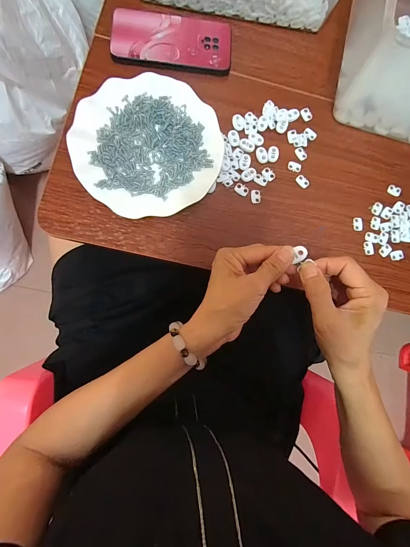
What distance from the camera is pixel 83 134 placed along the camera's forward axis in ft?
1.124

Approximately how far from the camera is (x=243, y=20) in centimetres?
40.7

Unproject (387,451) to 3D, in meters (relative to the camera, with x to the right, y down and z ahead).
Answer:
(0.193, 0.189, 0.293)

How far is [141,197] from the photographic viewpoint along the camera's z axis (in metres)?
0.345

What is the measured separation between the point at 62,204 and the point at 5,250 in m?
0.489

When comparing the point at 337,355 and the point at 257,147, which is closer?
the point at 337,355

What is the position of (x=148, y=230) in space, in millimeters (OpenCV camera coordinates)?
(-72, -56, 358)

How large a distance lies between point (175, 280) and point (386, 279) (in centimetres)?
34.4

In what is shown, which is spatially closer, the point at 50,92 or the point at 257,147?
the point at 257,147

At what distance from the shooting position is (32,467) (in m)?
0.245

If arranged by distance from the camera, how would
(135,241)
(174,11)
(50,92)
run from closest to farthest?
(135,241) → (174,11) → (50,92)

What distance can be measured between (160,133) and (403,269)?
14.94 inches

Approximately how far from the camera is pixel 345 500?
369 mm

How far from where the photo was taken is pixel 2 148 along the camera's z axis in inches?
25.58

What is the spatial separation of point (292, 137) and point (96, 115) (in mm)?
264

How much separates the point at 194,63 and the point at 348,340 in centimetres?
40.6

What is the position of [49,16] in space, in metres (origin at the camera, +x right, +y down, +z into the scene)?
(-0.307, -0.508, 0.543)

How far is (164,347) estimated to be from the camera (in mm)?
280

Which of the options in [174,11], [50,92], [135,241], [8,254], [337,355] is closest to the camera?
[337,355]

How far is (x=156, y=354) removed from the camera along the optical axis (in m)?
0.280

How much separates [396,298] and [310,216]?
0.540 ft

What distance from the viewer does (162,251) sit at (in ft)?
1.166

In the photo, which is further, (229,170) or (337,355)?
(229,170)
